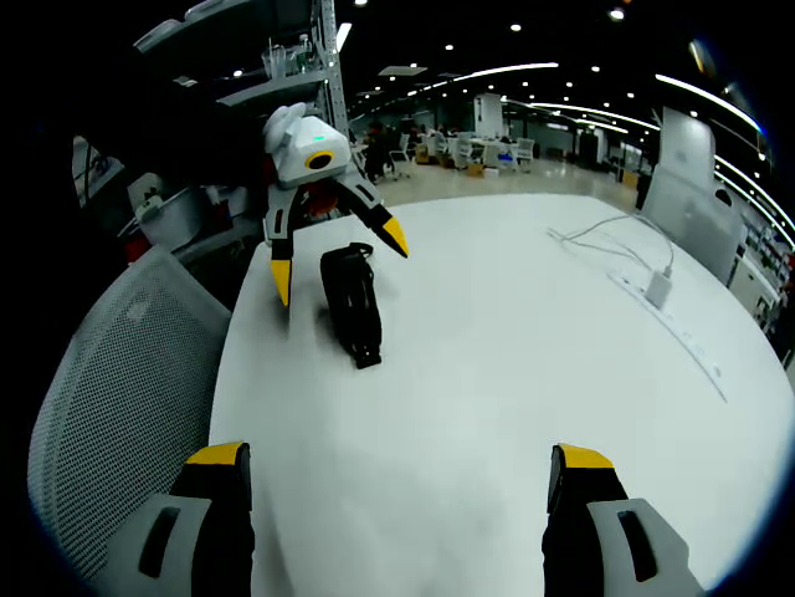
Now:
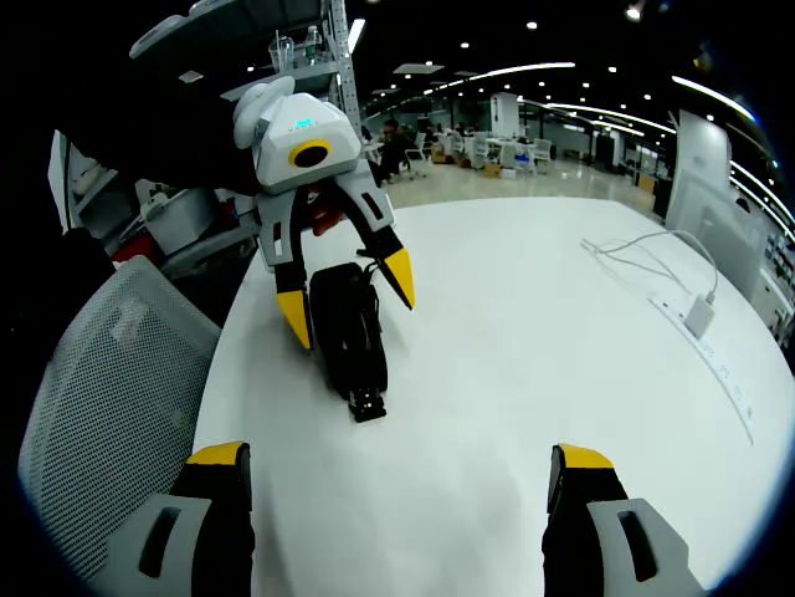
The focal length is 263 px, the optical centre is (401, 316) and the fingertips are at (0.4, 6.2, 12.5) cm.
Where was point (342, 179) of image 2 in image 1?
[338, 177]
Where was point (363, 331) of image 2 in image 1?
[363, 293]
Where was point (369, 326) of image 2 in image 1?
[367, 289]
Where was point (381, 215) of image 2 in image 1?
[373, 198]
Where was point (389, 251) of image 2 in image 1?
[384, 220]
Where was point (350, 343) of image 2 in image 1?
[354, 301]
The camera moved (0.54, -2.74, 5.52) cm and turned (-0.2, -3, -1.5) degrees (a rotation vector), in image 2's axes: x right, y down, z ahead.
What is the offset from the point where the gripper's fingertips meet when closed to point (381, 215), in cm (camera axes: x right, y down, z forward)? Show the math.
In image 1: (373, 198)
Lens distortion: too large to triangulate
Depth by eye ~ 19.8 cm
Right of the camera ~ -1.6 cm
Down from the camera ~ -8.0 cm
Offset = (right, down, depth) - fingertips = (-1.6, -8.0, 19.8) - (0.4, 6.2, 12.5) = (-2.0, -14.2, 7.3) cm
If I closed now, would that point be between the fingertips? no
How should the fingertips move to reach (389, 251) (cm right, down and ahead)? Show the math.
In image 1: (384, 220)
Lens distortion: too large to triangulate
Depth by eye ~ 20.3 cm
Right of the camera = (x - centre x) * depth / focal length = (389 - 401) * 20.3 / 263 = -0.9 cm
Down from the camera = (y - centre y) * depth / focal length = (251 - 316) * 20.3 / 263 = -5.0 cm
Offset = (right, down, depth) - fingertips = (-0.9, -5.0, 20.3) - (0.4, 6.2, 12.5) = (-1.3, -11.2, 7.8) cm
If I closed now, would that point be between the fingertips? no
